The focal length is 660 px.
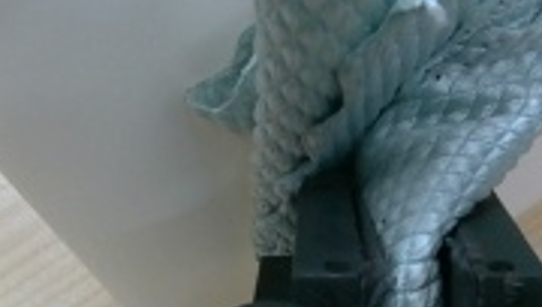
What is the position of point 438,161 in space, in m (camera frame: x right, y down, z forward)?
(0.023, 0.001, 0.086)

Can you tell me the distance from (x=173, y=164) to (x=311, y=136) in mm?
22

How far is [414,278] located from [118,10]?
4.9cm

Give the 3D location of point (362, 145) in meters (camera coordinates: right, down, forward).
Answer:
(0.013, -0.001, 0.093)

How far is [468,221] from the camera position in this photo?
0.278 ft

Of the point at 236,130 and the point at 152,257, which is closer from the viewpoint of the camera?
the point at 236,130

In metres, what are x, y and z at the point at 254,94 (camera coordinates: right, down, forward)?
(-0.002, -0.008, 0.093)

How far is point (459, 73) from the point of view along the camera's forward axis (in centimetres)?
8.7

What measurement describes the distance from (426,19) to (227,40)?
2.7 centimetres

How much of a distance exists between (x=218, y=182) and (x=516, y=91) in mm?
51

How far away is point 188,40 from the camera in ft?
0.288

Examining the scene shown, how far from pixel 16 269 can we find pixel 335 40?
0.179 meters

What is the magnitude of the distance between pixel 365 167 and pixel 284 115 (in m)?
0.014

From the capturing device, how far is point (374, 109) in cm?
9.0

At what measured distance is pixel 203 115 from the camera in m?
0.095

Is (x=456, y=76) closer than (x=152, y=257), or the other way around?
(x=456, y=76)

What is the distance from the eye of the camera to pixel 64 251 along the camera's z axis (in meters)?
0.230

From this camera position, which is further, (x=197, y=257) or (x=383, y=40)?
(x=197, y=257)

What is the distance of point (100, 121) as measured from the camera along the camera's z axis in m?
0.091

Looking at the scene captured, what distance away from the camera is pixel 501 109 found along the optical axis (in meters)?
0.086

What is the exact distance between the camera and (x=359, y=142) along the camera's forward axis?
0.094 m
